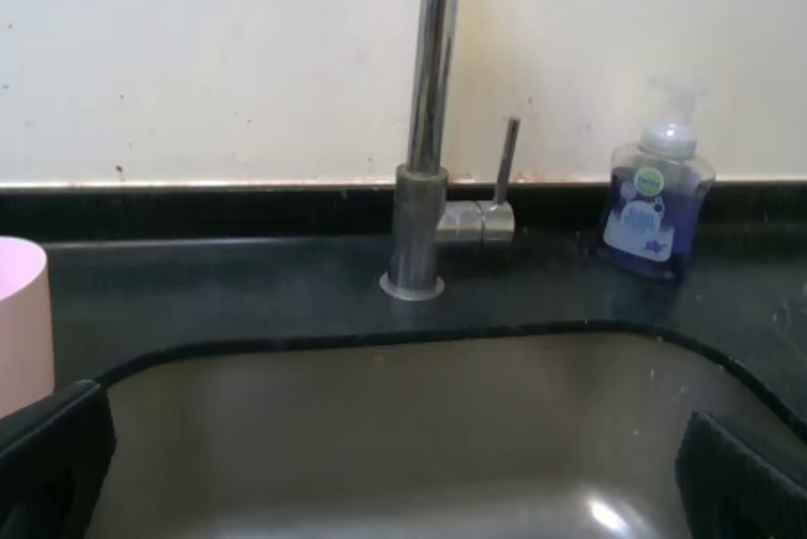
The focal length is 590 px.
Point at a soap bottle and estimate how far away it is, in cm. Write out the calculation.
Location: (661, 178)
Endpoints: (612, 163), (707, 187)
Size in pixels = sqrt((707 - 612)^2 + (187 - 163)^2) = 98 px
Actual size: about 7.6 cm
Distance from the camera = focal length * actual size / size in pixels = 590 * 7.6 / 98 = 45.8 cm
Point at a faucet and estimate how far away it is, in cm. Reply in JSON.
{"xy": [435, 222], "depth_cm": 42.1}
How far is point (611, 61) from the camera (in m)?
0.520
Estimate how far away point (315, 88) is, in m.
0.475
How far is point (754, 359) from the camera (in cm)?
39.8
